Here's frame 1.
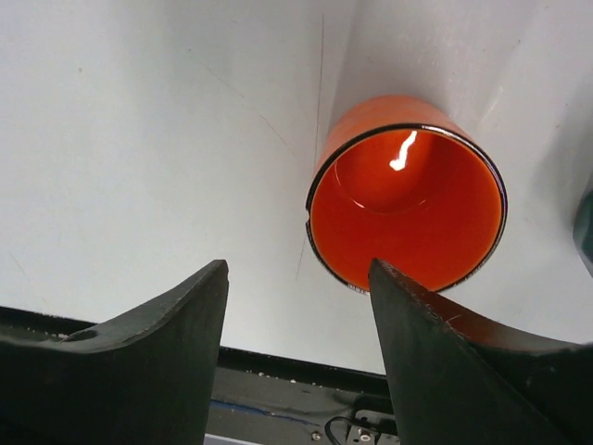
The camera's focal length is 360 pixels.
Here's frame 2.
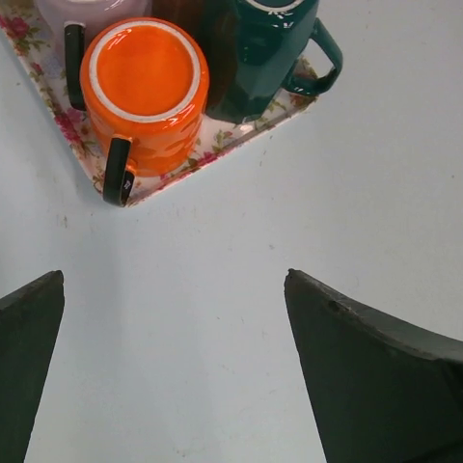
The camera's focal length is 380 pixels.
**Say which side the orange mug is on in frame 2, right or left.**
left

